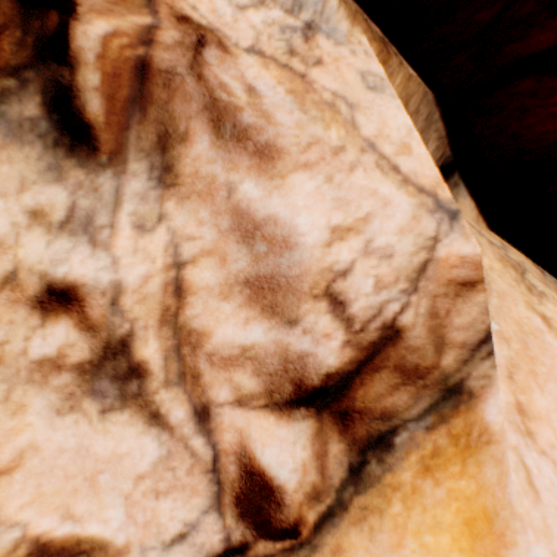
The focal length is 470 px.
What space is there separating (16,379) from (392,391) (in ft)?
11.0

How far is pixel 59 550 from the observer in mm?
4266

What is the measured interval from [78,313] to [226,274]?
133 cm

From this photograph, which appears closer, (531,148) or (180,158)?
(180,158)

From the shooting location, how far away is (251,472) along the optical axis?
14.2 feet

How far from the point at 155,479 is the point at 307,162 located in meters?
3.17

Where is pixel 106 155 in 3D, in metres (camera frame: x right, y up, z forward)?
(-1.46, 1.05, 3.97)

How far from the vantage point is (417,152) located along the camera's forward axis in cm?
448

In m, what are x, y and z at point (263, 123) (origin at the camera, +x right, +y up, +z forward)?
(-0.14, 1.36, 4.08)

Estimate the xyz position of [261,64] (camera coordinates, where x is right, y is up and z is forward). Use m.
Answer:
(-0.16, 2.04, 4.43)

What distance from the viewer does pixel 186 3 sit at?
14.6 ft

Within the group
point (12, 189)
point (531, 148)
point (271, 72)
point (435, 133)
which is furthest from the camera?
point (531, 148)

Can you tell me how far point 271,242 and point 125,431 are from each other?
215cm

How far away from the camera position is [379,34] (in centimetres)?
525

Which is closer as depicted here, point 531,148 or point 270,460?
point 270,460

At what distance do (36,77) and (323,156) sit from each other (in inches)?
94.1

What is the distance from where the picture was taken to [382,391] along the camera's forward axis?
168 inches

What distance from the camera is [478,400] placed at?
164 inches

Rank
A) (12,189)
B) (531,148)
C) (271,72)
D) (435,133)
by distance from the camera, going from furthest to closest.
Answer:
(531,148) → (435,133) → (271,72) → (12,189)

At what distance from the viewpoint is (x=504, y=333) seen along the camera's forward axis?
17.4 feet

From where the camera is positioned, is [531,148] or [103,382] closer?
[103,382]

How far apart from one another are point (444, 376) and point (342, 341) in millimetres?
947

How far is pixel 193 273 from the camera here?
4126mm
